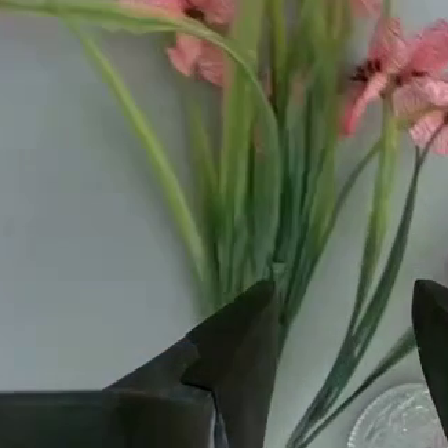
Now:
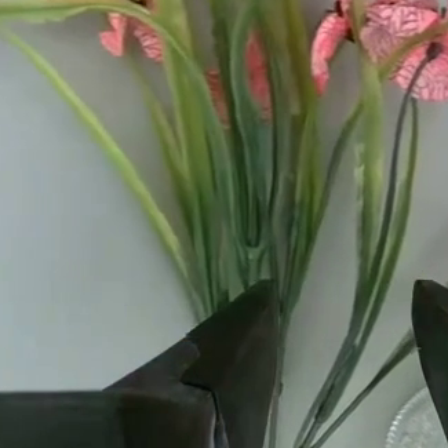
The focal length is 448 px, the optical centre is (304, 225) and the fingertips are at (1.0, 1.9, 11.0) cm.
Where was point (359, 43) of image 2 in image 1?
[388, 99]
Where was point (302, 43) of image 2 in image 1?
[340, 90]
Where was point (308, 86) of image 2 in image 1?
[336, 126]
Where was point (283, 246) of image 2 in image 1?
[291, 263]
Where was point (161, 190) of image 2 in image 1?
[195, 201]
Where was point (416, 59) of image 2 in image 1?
[431, 120]
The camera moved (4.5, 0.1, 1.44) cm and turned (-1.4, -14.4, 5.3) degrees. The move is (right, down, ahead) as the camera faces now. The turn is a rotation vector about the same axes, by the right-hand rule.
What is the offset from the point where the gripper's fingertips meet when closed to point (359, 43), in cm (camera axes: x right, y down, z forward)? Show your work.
Same point in image 1: (388, 99)
Lens distortion: small
Corrected for the turn = (388, 99) rotated by (1.4, 14.4, -5.3) degrees = (500, 63)
Parallax in x = 500 - 359 = 141 px
Pixels from centre = 500 - 304 = 196 px
Depth = (focal length × move right - pixels from centre × move ahead) / parallax = (448 × 4.5 - 196 × 1.44) / 141 = (2016 - 282.24) / 141 = 1733.76 / 141 = 12.3 cm
Right of the camera = (x - centre x) × depth / focal length = (359 - 304) × 12.3 / 448 = 1.5 cm
Down from the camera = (y - centre y) × depth / focal length = (43 - 225) × 12.3 / 448 = -5.0 cm
Offset = (right, down, depth) - fingertips = (1.5, -5.0, 12.3) - (1.0, 1.9, 11.0) = (0.5, -6.9, 1.3) cm
Is that point where the fingertips would close? no
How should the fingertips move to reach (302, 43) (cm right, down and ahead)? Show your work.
Same point in image 1: (340, 90)
Lens distortion: small
Corrected for the turn = (340, 90) rotated by (1.4, 14.4, -5.3) degrees = (445, 62)
Parallax in x = 445 - 302 = 143 px
Pixels from centre = 445 - 304 = 141 px
Depth = (focal length × move right - pixels from centre × move ahead) / parallax = (448 × 4.5 - 141 × 1.44) / 143 = (2016 - 203.04) / 143 = 1812.96 / 143 = 12.7 cm
Right of the camera = (x - centre x) × depth / focal length = (302 - 304) × 12.7 / 448 = -0.1 cm
Down from the camera = (y - centre y) × depth / focal length = (43 - 225) × 12.7 / 448 = -5.2 cm
Offset = (right, down, depth) - fingertips = (-0.1, -5.2, 12.7) - (1.0, 1.9, 11.0) = (-1.1, -7.1, 1.7) cm
Is that point where the fingertips would close? no
